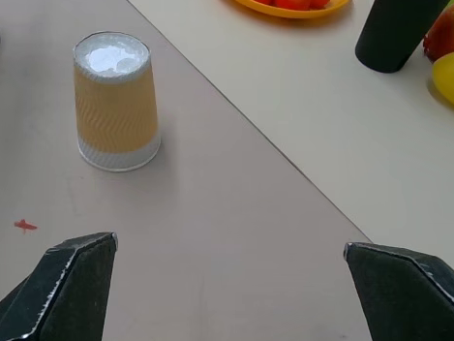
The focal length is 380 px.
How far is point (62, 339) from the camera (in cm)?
6.5
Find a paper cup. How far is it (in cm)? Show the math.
Location: (119, 139)
Endpoints: (108, 32), (122, 170)
Size in the image = sqrt((122 - 108)^2 + (170 - 32)^2) = 139 px
True size ≈ 10.2 cm
Distance = focal length * true size / size in the image = 380 * 10.2 / 139 = 27.9 cm
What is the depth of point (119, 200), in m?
0.298
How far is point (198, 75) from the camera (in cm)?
39.8
